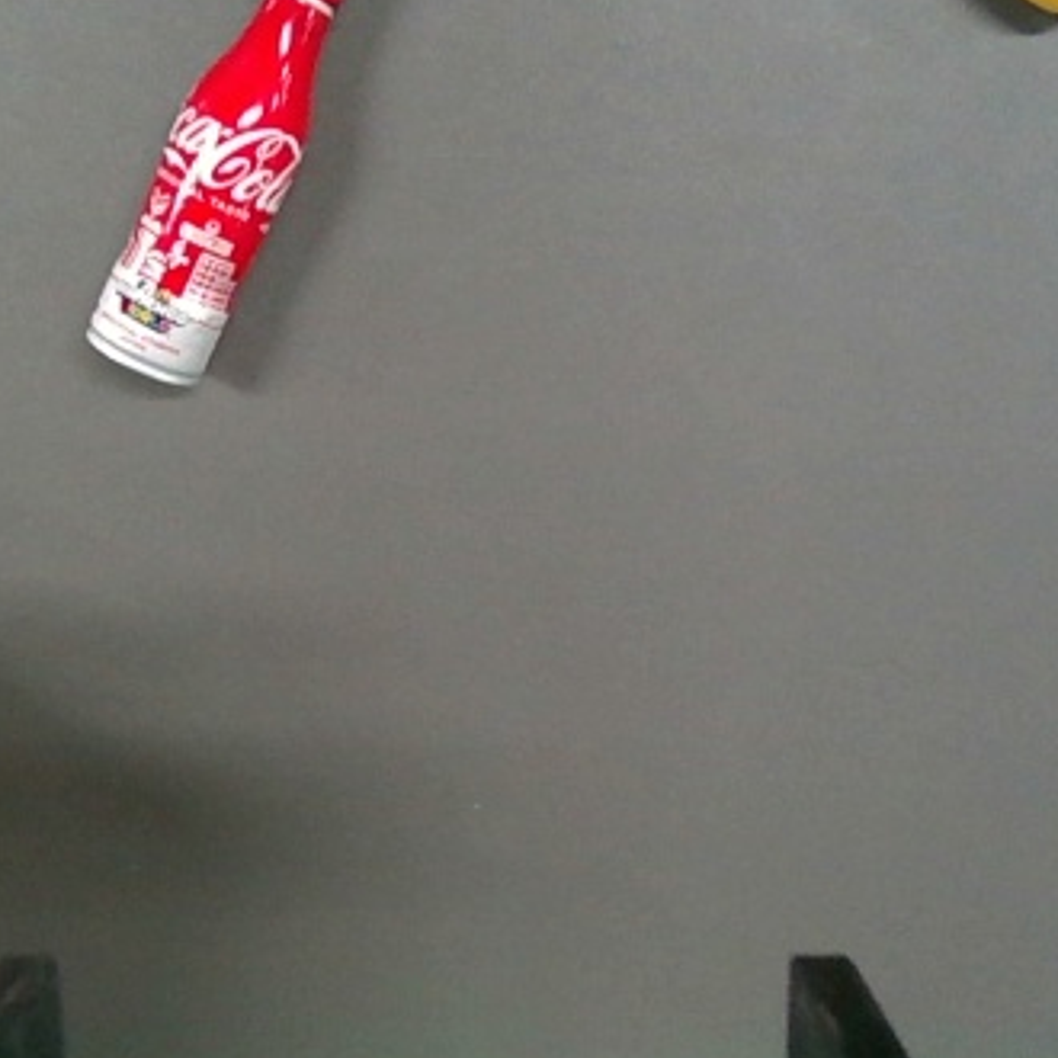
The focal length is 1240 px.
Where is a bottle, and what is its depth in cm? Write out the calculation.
Location: (242, 123)
Endpoints: (169, 133), (290, 184)
Size in the image = √((290 − 169)² + (184 − 133)²) = 131 px
Actual size ≈ 5.2 cm
Distance from the camera = focal length × actual size ÷ size in the image = 1240 × 5.2 ÷ 131 = 49.2 cm
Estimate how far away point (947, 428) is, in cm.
55.6
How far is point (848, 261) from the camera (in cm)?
53.9
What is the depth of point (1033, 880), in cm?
60.7
